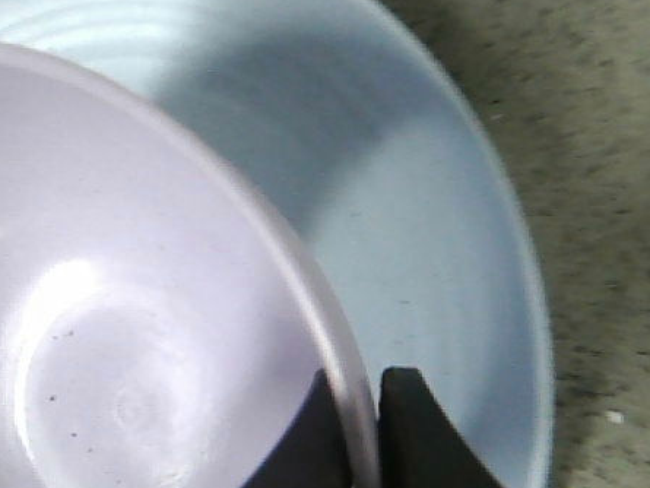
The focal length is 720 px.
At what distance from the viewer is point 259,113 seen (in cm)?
18.1

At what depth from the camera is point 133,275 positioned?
146mm

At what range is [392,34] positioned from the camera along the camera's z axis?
0.16 metres

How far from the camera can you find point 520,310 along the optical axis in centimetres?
15.5

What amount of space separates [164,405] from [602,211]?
0.11 meters

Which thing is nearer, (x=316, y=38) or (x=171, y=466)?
(x=171, y=466)

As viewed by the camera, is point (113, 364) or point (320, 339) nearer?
point (320, 339)

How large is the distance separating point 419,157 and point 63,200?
77 mm

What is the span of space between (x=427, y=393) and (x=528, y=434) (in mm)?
61

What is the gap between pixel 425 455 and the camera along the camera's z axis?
0.09m

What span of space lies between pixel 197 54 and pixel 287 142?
0.03 m

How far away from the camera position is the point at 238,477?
0.449 feet

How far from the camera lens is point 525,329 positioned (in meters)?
0.15

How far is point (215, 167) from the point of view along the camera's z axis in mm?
105

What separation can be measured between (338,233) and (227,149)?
0.120 ft

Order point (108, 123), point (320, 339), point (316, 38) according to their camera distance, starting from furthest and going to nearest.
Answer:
point (316, 38) > point (108, 123) > point (320, 339)

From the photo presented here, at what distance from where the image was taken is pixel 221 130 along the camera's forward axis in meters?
0.19

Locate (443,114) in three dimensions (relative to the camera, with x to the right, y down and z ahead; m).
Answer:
(0.027, -0.029, 0.162)

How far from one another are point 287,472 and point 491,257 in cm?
8.9

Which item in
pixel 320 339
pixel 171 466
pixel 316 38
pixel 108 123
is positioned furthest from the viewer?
pixel 316 38

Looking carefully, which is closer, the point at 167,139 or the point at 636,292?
the point at 167,139

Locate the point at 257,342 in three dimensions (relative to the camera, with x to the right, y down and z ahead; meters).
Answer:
(-0.012, 0.018, 0.134)

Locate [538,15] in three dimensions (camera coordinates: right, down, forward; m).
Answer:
(0.055, -0.059, 0.185)
